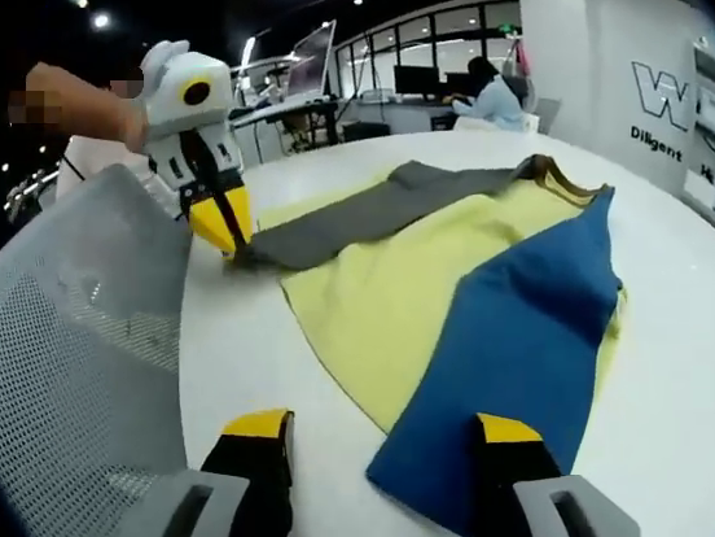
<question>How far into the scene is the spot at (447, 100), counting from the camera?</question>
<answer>Roughly 190.7 centimetres from the viewpoint.</answer>
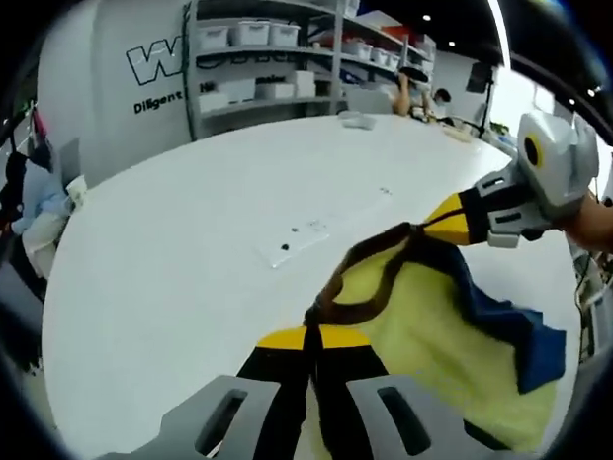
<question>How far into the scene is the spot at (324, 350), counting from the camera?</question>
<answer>Roughly 7.8 centimetres from the viewpoint.</answer>
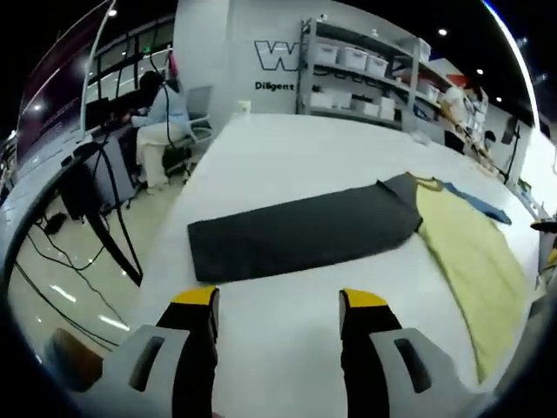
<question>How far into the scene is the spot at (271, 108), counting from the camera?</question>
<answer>Roughly 228.2 centimetres from the viewpoint.</answer>
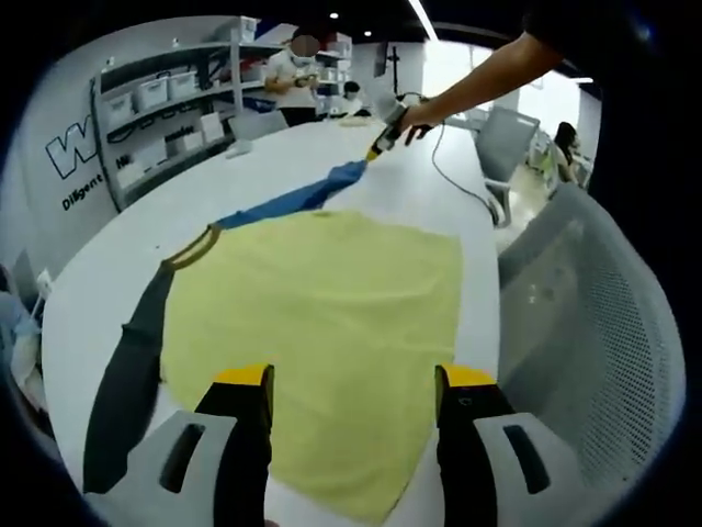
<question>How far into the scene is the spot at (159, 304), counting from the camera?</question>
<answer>Roughly 23.8 centimetres from the viewpoint.</answer>
